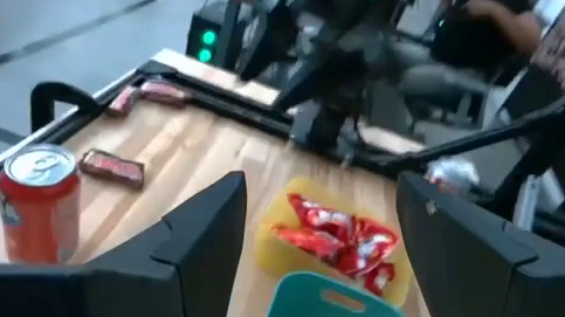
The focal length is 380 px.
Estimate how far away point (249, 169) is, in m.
0.625
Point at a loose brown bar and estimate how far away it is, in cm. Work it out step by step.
Position in the image: (110, 164)
Edges: (81, 158), (143, 178)
Size in the image = √((143 − 81)² + (178 − 158)²) = 65 px
True size ≈ 8.7 cm
Depth = focal length × true size / size in the image = 380 × 8.7 / 65 = 50.9 cm
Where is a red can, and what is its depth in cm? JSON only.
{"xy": [39, 205], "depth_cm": 33.2}
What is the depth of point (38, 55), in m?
2.293
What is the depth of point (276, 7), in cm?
34.1
